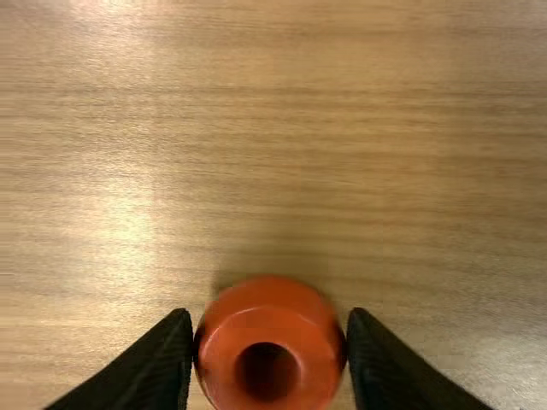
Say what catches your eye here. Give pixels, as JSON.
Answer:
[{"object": "orange ring", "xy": [301, 320]}]

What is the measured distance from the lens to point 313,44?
3.73 inches

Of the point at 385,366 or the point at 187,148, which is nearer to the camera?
the point at 385,366

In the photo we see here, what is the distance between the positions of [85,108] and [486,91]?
0.390 ft

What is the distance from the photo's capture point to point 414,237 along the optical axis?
0.329 feet

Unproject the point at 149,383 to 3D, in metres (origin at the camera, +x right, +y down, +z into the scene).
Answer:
(-0.023, 0.034, 0.064)

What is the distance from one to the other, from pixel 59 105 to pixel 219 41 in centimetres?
5.3

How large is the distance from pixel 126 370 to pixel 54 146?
0.077m

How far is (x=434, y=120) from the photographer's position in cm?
9.6

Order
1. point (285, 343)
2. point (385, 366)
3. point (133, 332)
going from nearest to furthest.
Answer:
point (385, 366) → point (285, 343) → point (133, 332)

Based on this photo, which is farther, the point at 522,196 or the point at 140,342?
the point at 522,196

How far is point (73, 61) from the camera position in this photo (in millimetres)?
99

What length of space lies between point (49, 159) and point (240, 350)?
83 mm

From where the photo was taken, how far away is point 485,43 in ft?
0.301

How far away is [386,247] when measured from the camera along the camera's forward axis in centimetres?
10.1

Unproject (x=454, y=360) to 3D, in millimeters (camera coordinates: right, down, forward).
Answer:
(60, 49, 105)

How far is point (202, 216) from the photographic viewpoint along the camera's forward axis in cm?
10.4

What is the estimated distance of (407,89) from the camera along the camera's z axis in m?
0.095
